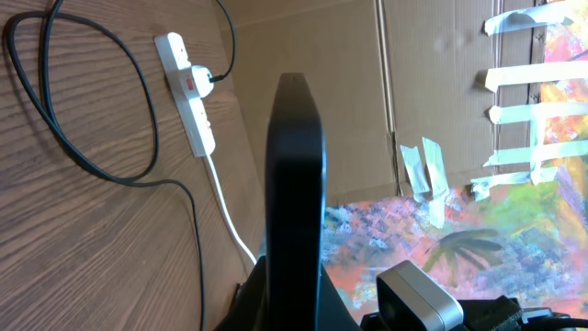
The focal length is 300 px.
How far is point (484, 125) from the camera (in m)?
0.879
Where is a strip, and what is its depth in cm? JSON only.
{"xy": [542, 17], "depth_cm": 77.7}
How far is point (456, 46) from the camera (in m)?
0.813
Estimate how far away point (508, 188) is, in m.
0.956
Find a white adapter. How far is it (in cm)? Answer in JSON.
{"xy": [188, 77], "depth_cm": 46.9}
